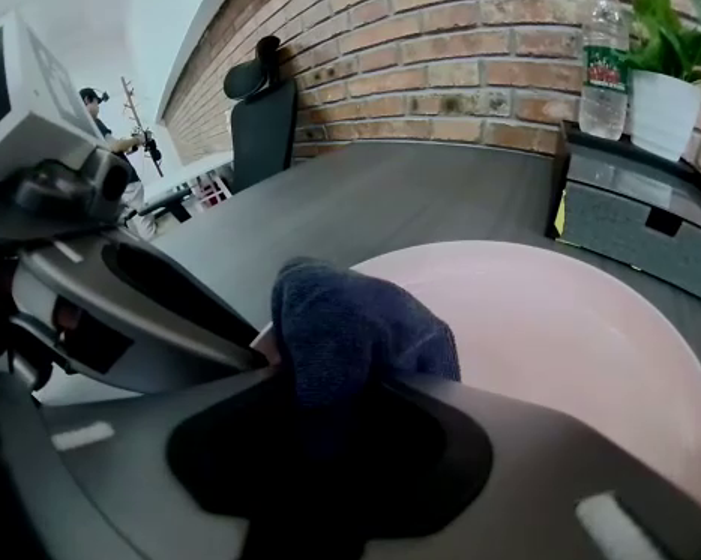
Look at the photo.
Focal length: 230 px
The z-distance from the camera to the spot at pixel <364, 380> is 0.085 m.
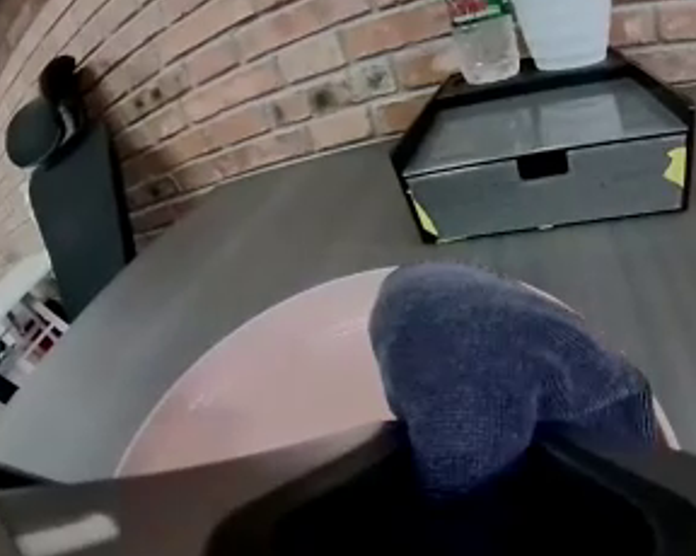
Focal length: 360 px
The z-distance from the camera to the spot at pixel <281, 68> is 0.534 m.
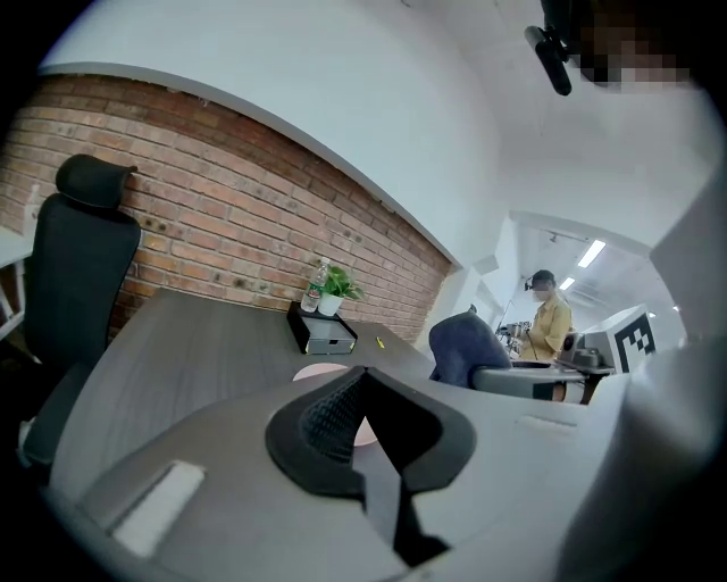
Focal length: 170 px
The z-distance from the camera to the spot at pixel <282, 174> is 0.550 m.
